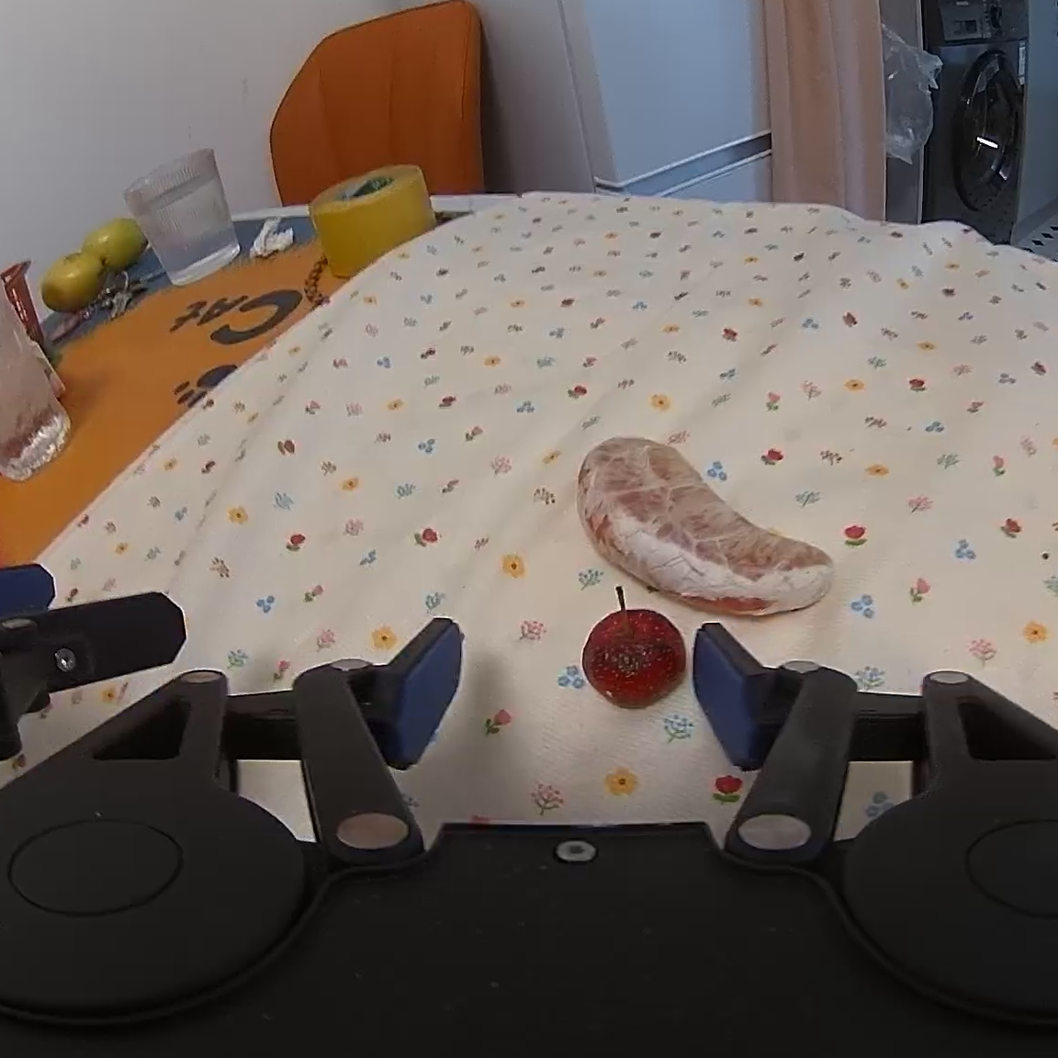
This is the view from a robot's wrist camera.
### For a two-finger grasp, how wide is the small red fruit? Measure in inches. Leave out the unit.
1.0

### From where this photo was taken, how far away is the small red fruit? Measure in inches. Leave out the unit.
6.3

